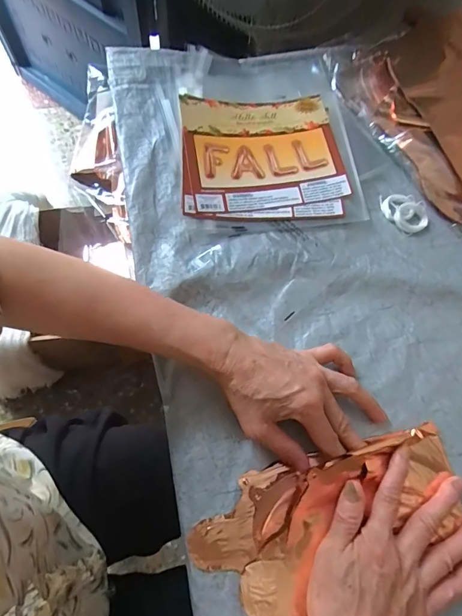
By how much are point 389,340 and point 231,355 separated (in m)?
0.186

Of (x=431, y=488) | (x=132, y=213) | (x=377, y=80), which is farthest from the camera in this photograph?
(x=377, y=80)

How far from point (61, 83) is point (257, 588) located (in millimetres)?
1774

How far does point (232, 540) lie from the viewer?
12.86 inches

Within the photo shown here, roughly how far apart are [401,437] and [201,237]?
29.1 cm

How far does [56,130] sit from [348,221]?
1.455m

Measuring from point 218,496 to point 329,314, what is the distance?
0.215 m

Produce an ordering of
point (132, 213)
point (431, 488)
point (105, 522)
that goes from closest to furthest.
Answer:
point (431, 488)
point (132, 213)
point (105, 522)

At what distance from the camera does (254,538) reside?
0.327m

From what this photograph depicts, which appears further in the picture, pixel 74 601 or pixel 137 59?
pixel 137 59

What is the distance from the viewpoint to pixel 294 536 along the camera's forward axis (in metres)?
0.327

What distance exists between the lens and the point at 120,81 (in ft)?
1.554

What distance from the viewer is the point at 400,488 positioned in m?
0.335

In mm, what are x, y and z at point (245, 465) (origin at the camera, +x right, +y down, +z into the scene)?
(14, 148, 351)

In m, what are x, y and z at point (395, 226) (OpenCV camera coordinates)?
(0.201, -0.100, 0.453)

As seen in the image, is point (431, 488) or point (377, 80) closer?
point (431, 488)

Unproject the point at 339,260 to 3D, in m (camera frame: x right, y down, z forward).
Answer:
(0.123, -0.053, 0.422)

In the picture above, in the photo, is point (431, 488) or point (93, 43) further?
point (93, 43)

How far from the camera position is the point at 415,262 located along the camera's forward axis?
432 mm

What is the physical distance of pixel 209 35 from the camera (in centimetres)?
81.0

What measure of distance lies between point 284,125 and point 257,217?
149 millimetres

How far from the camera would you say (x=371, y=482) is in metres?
0.341

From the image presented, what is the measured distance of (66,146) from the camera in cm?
140.5
